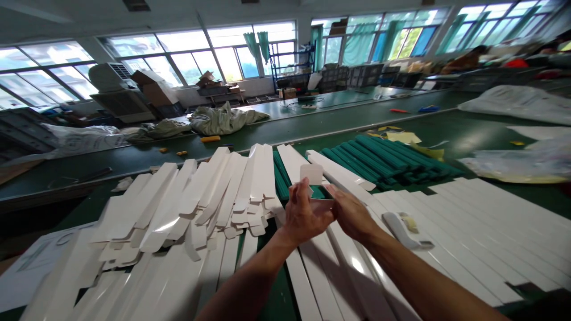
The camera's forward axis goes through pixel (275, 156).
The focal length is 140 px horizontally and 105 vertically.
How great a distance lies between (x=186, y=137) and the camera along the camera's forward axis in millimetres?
1475

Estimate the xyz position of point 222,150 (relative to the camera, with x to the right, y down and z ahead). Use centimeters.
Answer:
(-24.7, -3.5, 63.5)

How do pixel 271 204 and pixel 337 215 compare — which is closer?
pixel 337 215

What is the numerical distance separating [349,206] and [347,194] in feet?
0.088

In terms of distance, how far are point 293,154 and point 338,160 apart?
9.42 inches

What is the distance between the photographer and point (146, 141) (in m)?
1.421

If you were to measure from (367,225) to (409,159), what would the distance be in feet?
1.937

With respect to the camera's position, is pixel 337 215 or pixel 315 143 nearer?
pixel 337 215

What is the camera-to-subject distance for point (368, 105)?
1.724m

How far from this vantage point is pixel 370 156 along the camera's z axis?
0.653m

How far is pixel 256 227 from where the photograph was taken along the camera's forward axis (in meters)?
0.451

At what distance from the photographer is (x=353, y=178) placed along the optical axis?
525mm

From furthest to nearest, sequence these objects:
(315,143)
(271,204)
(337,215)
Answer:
(315,143)
(271,204)
(337,215)

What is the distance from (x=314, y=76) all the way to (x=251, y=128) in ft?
22.317

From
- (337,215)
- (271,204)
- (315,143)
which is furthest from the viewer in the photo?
(315,143)

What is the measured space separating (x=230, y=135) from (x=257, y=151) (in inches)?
33.62

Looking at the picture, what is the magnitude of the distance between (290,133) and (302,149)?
1.262 ft

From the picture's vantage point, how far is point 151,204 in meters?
0.476

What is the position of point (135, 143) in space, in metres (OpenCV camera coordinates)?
(-1.543, -0.180, 1.500)

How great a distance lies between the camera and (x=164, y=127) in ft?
4.547

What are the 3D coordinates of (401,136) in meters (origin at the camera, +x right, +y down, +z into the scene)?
(0.923, -0.191, 1.003)

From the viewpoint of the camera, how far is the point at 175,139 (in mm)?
1437
